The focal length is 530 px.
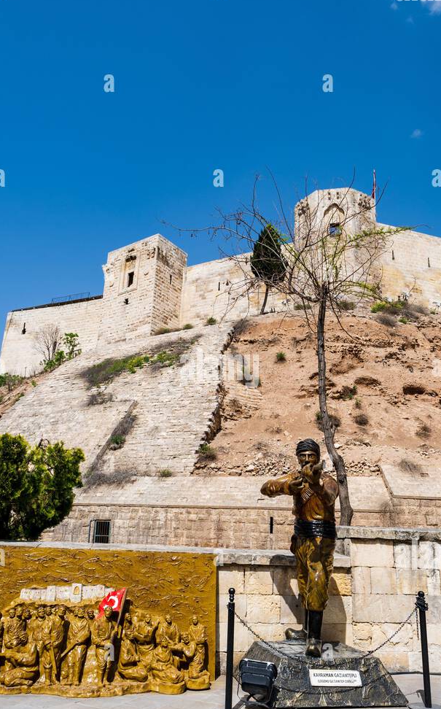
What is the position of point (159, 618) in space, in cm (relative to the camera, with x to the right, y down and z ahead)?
(-62, 264, 509)

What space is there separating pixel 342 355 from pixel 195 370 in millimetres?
7129

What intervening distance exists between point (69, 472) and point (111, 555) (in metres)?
7.09

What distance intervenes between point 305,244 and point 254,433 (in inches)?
532

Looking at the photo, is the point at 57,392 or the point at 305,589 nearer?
the point at 305,589

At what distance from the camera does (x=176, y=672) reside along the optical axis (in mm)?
4780

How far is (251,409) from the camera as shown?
2398cm

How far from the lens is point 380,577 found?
5.77 m

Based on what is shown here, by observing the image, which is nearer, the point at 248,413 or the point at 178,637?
the point at 178,637

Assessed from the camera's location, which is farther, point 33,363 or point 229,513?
point 33,363

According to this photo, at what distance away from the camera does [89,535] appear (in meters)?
16.4

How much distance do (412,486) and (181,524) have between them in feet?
24.5

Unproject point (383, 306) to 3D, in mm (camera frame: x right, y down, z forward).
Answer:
(9449, -2714, 31012)

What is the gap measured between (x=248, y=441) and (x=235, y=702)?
16.7 metres

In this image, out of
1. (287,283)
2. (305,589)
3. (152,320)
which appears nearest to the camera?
(305,589)

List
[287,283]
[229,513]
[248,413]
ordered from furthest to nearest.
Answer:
[248,413] > [229,513] > [287,283]

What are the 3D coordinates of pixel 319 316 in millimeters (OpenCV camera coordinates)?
(1717, -636, 9266)

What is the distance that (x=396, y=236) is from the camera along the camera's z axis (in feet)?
124

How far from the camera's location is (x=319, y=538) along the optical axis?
197 inches

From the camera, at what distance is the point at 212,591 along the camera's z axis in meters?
5.29

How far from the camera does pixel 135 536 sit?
16.1 metres

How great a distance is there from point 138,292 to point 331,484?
34959 millimetres

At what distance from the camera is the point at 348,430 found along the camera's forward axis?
21.1 meters
